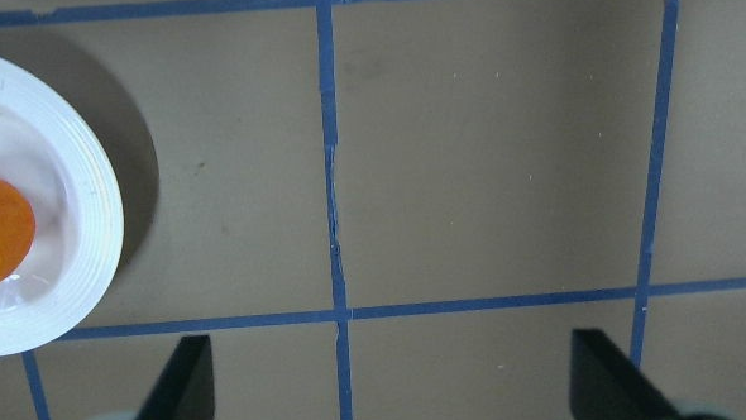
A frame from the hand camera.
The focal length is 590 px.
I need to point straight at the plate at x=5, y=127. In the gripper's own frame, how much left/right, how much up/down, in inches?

left: 9.4 inches and up: 1.4 inches

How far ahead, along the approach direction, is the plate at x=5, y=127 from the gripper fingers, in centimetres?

about 23.7 centimetres

